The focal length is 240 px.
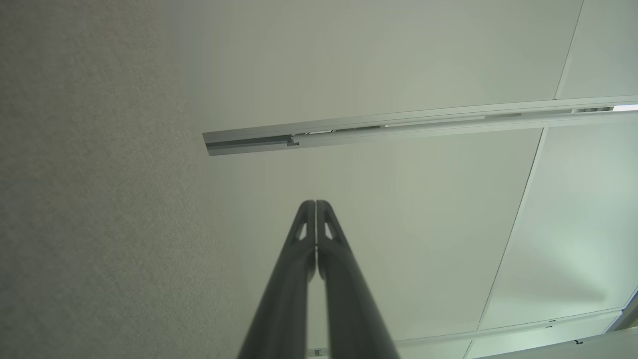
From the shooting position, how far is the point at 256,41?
43.6cm

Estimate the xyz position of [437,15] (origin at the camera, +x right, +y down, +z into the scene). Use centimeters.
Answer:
(20.7, -30.6, 42.0)

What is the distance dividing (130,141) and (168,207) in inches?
2.85

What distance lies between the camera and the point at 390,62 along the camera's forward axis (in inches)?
17.23

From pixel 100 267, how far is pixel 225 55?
0.419 metres

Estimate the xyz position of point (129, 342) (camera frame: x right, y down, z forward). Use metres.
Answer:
(-0.142, 0.115, 0.173)

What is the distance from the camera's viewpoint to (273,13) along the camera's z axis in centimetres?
42.1

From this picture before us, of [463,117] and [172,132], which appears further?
[463,117]

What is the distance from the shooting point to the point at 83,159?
0.501 feet

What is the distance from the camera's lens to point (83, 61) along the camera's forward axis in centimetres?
15.7

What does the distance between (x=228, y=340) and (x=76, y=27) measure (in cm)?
39.0

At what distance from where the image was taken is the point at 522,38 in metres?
0.426

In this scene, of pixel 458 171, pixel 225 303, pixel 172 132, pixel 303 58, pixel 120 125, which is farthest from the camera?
pixel 458 171

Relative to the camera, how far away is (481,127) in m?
0.489

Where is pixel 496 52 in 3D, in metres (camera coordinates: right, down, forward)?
(0.318, -0.246, 0.428)

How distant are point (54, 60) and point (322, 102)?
1.248 feet

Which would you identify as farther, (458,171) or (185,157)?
(458,171)

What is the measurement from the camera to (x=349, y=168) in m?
0.523

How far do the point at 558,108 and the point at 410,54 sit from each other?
1.177 ft

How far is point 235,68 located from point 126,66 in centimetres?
28.3

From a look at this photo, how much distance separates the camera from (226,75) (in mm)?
461

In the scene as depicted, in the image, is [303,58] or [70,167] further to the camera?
[303,58]

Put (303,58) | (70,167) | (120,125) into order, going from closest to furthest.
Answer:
(70,167)
(120,125)
(303,58)
